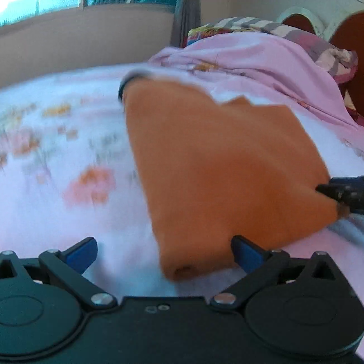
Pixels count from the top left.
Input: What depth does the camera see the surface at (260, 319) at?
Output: 48 mm
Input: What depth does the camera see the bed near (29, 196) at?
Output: 166 mm
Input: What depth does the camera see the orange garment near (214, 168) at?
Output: 151 mm
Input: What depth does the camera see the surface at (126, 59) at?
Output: 1344 mm
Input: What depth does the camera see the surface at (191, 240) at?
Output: 122 mm
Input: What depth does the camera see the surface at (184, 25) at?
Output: 1252 mm
